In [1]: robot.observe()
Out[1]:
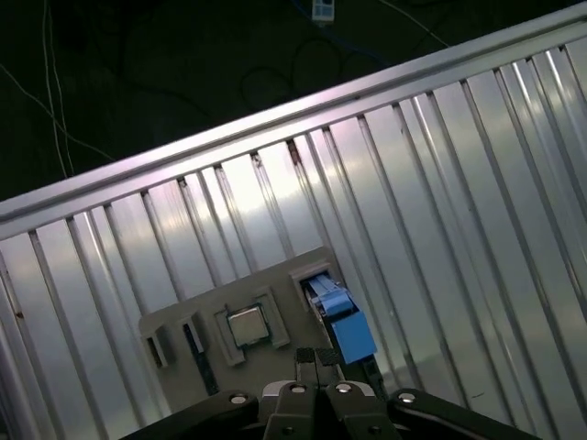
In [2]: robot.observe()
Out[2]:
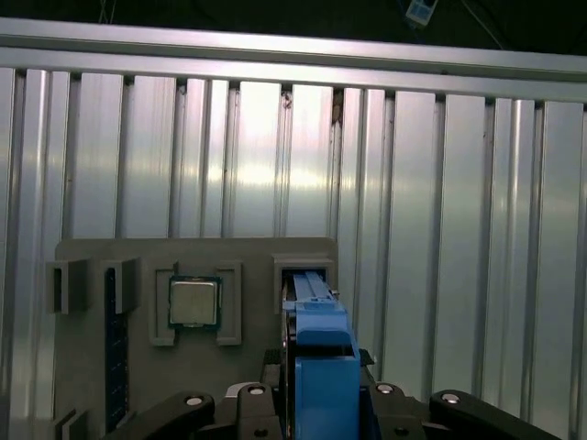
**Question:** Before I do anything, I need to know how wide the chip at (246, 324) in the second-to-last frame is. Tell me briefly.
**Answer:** 3.4 centimetres or so.

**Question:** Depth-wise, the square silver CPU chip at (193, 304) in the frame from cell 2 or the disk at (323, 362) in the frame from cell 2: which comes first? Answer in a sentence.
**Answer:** The disk is nearer the lens.

